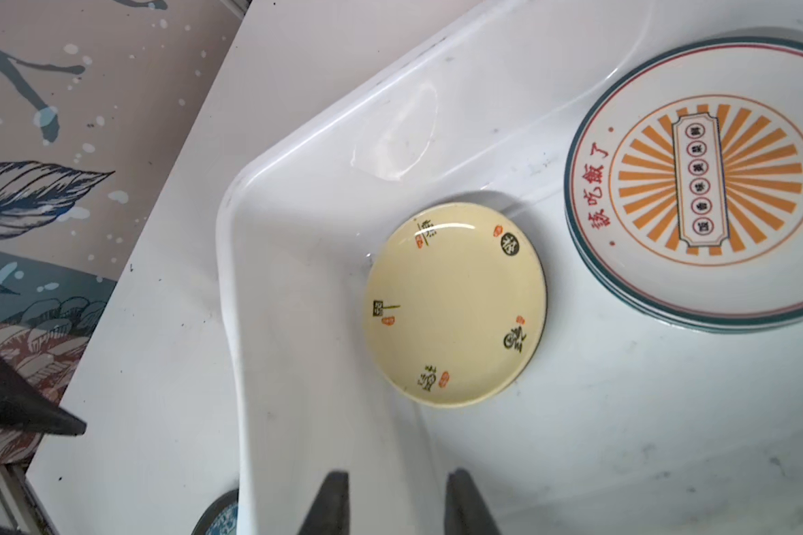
Query: Is the cream plate at <746, 158> too far for the gripper's fingertips, given they can travel 60 centimeters at most?
Result: No.
Query: In the photo, is the cream plate at <746, 158> right or left of the cream-yellow plate at <455, 286>?
Result: right
Query: On the screen, which way vertically is the cream-yellow plate at <455, 286> from the cream plate at <746, 158>? Up or down?
Result: down
